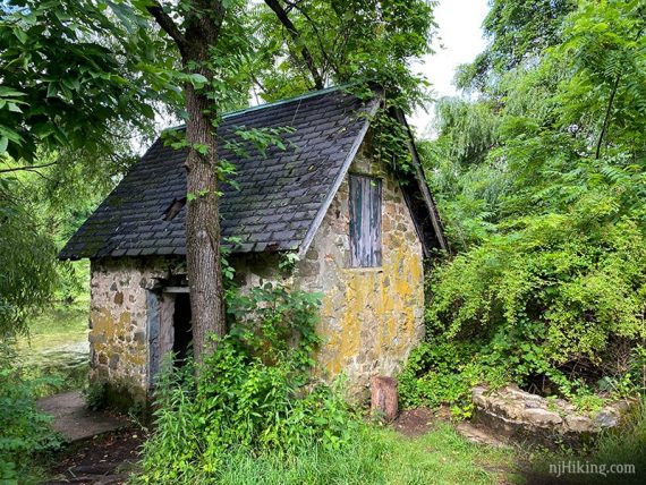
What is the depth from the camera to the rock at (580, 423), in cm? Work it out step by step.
Opposite edges: (565, 422), (592, 423)
Real size across the view ~ 27.8 cm
Size in the image = sqrt((592 - 565)**2 + (423 - 422)**2) = 27 px
Focal length ~ 430 px
Distance = focal length * real size / size in the image = 430 * 27.8 / 27 = 442.7 cm
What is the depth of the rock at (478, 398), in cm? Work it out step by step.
Opposite edges: (479, 386), (479, 406)
Real size across the view ~ 25.1 cm
Size in the image = 406 - 386 = 20 px
Distance = focal length * real size / size in the image = 430 * 25.1 / 20 = 539.6 cm
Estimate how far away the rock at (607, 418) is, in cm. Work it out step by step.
Opposite edges: (595, 418), (619, 418)
Real size across the view ~ 25.2 cm
Size in the image = 619 - 595 = 24 px
Distance = focal length * real size / size in the image = 430 * 25.2 / 24 = 451.5 cm
